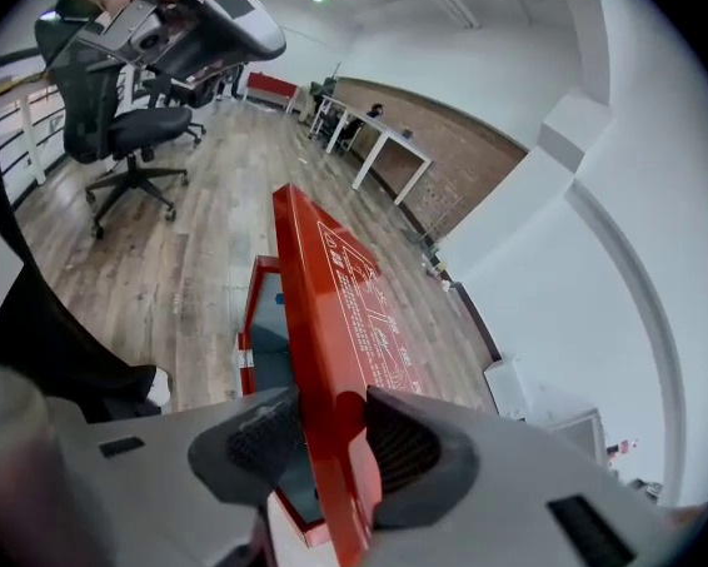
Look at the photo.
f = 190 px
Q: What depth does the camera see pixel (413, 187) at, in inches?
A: 90.5 in
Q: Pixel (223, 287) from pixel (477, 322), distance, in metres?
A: 2.049 m
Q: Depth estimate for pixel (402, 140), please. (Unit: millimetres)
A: 1727 mm
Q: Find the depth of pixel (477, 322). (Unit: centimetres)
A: 168.8 cm
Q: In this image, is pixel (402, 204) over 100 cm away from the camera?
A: yes
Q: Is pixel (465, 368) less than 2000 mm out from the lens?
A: yes
